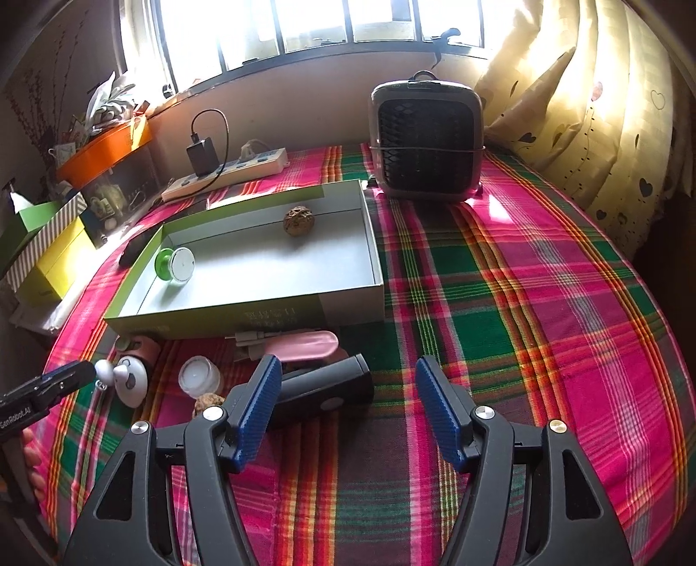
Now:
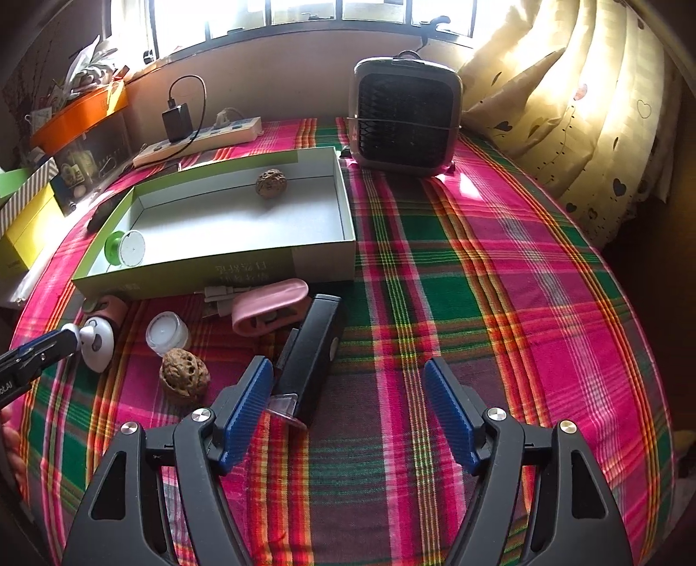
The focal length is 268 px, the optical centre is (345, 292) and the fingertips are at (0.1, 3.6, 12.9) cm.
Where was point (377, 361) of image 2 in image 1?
[407, 405]
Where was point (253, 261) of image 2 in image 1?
[282, 307]
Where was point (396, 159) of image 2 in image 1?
[423, 186]
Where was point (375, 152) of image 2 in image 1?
[401, 180]
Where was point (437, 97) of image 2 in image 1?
[457, 119]
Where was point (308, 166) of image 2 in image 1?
[334, 201]
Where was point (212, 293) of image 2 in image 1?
[243, 338]
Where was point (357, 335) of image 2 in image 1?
[388, 379]
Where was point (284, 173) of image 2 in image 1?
[311, 210]
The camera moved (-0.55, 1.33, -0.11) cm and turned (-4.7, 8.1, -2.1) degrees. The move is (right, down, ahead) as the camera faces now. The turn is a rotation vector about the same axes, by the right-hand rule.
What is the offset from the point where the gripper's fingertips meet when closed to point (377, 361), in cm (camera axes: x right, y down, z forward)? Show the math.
Same point in image 1: (407, 405)
Lens distortion: too large to triangulate
Estimated depth ≈ 14.3 cm
Right of the camera ≈ 1.8 cm
Down from the camera ≈ 3.8 cm
From the fingertips = (right, down, depth) - fingertips = (1.8, 3.8, 14.3) - (0.1, 3.6, 12.9) = (1.7, 0.2, 1.4) cm
Between the fingers? maybe
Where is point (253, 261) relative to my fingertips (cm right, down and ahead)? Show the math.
Same point in image 1: (282, 307)
Lens distortion: too large to triangulate
Estimated depth ≈ 15.1 cm
Right of the camera ≈ -5.4 cm
Down from the camera ≈ -1.8 cm
From the fingertips = (right, down, depth) - fingertips = (-5.4, -1.8, 15.1) - (0.1, 3.6, 12.9) = (-5.5, -5.4, 2.2) cm
Between the fingers? no
